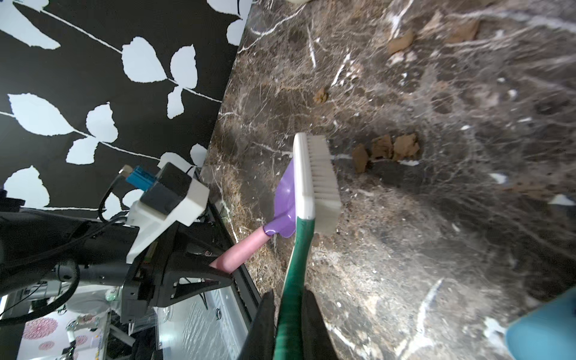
lateral move to align with the white-bristled brush at (317,181)	0.02 meters to the right.
estimated depth of the white-bristled brush at (317,181)	0.14 meters.
the white-bristled brush at (317,181) vertical displacement from fingertip boresight, wrist camera	0.03 meters up.
